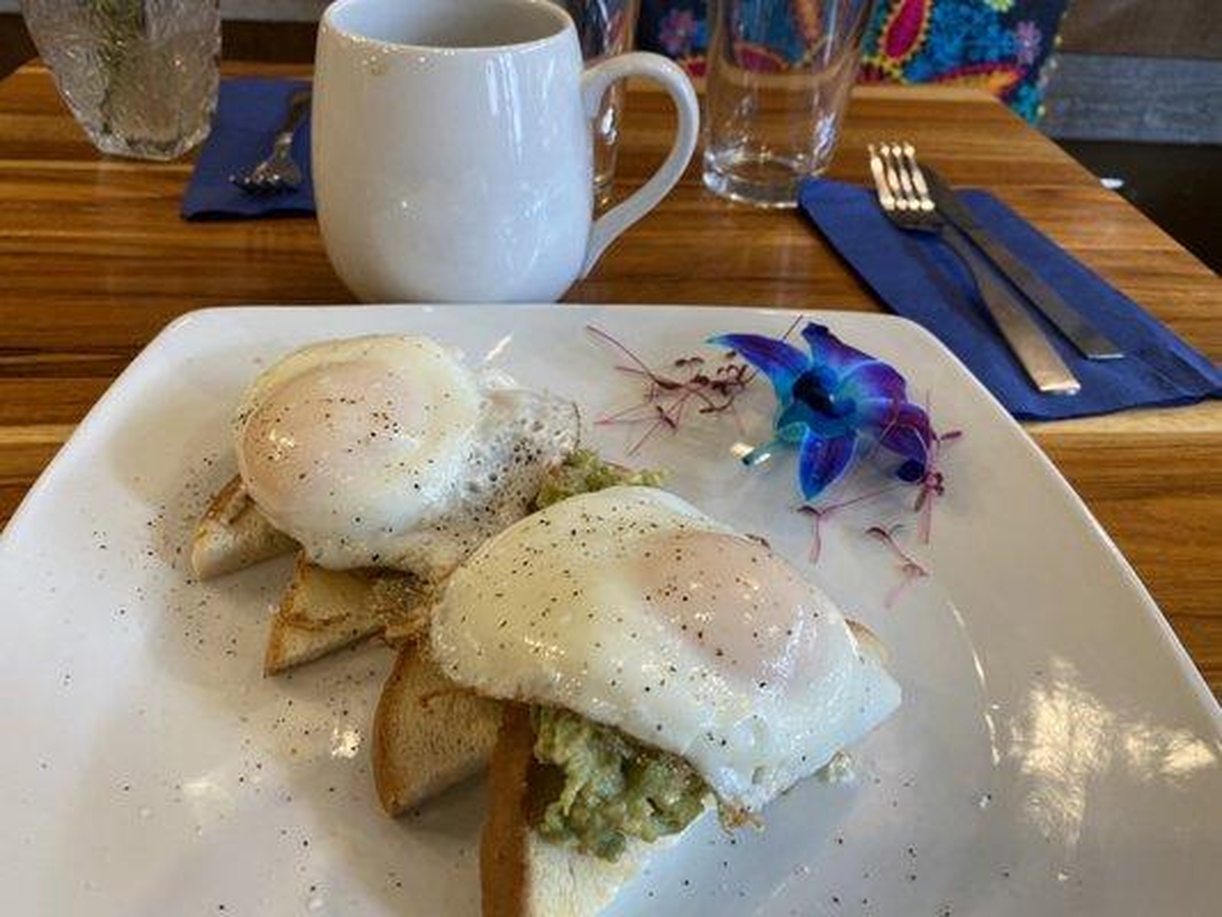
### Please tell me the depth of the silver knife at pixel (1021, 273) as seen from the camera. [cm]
55.9 cm

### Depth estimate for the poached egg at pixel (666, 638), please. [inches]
14.4 in

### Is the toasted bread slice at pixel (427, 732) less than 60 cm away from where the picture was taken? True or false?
True

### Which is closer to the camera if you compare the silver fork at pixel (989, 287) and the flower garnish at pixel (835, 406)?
The flower garnish

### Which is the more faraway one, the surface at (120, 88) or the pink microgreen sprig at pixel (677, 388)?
The surface at (120, 88)

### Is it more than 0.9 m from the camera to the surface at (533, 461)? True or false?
False

